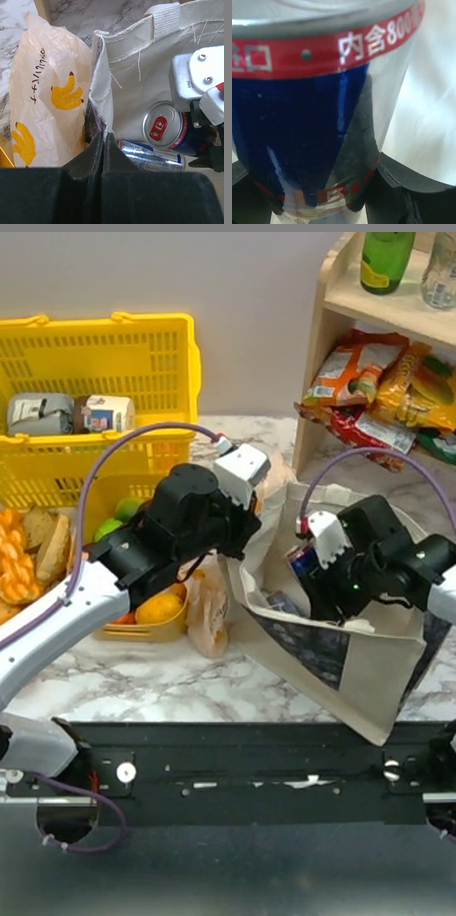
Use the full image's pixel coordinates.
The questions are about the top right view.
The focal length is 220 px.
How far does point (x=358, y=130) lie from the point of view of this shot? Approximately 7 centimeters
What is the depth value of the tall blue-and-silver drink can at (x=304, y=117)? Approximately 6 centimeters
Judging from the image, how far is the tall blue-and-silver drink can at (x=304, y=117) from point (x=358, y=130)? Approximately 2 centimeters
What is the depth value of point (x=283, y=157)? Approximately 7 centimeters
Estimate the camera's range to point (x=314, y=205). Approximately 9 centimeters
